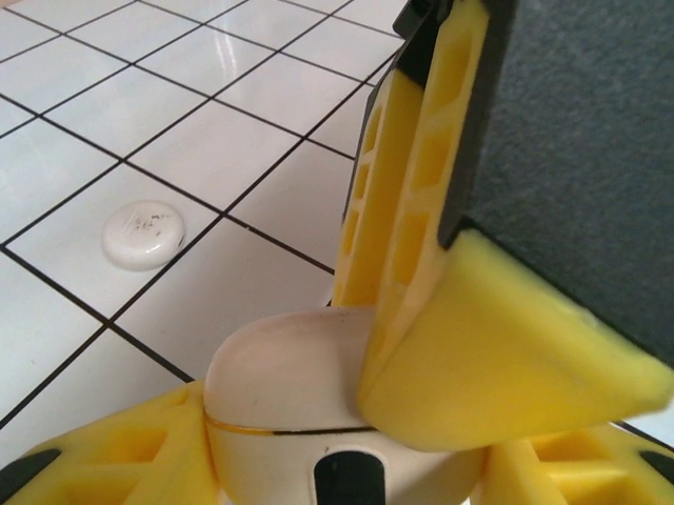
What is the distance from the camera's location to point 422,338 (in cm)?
5.0

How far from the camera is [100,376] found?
217 millimetres

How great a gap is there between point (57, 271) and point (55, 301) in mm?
22

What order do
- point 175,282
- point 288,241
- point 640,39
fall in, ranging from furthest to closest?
point 288,241 → point 175,282 → point 640,39

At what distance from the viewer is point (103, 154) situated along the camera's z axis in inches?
12.57

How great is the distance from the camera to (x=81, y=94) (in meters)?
0.365

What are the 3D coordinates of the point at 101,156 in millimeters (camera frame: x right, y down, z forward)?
(-179, -76, 318)

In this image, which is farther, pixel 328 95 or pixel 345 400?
pixel 328 95

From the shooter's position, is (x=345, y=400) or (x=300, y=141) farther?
(x=300, y=141)

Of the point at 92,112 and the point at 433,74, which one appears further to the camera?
the point at 92,112

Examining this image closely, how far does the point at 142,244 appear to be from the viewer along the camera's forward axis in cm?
24.6

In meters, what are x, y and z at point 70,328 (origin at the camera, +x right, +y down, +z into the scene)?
(-0.149, 0.042, 0.232)

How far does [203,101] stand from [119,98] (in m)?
0.074

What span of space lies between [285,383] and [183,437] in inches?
0.73

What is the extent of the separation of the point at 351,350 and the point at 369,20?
0.491 meters

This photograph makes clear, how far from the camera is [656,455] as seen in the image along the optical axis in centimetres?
6.1

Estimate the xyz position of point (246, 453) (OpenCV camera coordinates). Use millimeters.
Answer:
(-15, 33, 69)

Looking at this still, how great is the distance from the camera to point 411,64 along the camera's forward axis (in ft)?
0.286

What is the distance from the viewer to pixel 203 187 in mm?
302

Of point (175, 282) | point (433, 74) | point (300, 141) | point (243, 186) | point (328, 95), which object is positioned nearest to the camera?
point (433, 74)

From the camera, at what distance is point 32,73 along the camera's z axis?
381 millimetres

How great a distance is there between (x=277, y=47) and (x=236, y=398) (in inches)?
16.91

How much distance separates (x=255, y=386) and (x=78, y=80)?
421mm
